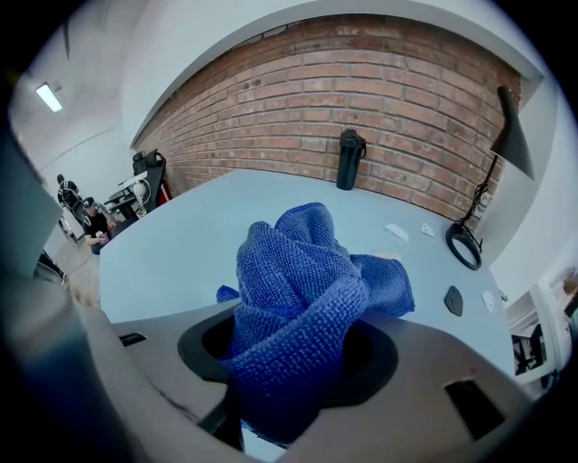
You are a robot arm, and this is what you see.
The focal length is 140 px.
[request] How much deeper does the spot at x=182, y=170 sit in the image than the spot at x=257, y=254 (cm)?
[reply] 110.2 centimeters
